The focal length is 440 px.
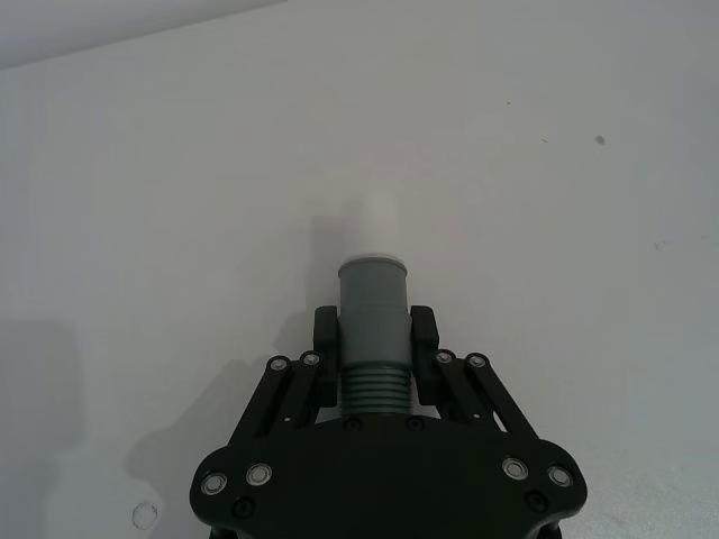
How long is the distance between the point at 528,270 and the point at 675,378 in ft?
0.23

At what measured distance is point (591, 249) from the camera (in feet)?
0.64

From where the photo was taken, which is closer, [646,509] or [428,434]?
[428,434]

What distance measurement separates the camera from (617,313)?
182mm

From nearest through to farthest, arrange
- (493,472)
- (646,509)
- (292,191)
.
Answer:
1. (493,472)
2. (646,509)
3. (292,191)

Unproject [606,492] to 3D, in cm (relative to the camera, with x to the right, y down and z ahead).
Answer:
(8.5, 7.6, 15.0)

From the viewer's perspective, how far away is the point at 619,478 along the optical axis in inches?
6.01

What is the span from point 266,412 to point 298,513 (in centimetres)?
4.2

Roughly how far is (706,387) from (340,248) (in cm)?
16.0

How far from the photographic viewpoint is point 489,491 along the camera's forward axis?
3.64 inches

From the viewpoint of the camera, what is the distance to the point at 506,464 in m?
0.10

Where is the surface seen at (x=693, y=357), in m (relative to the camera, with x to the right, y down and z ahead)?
(0.137, 0.035, 0.179)

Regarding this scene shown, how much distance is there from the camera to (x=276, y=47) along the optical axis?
254 millimetres

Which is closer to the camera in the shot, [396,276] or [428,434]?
[428,434]

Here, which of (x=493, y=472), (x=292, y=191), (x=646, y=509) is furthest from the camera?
(x=292, y=191)

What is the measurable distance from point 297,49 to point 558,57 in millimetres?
150

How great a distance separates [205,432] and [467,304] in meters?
0.11

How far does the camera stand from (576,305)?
0.591 ft

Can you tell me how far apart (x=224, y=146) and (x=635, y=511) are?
0.758 ft

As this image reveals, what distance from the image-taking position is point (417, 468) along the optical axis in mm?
98

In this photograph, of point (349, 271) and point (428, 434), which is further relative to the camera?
point (349, 271)

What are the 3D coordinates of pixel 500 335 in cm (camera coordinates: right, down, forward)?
(5.5, 2.5, 17.0)

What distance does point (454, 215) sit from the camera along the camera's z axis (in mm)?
191
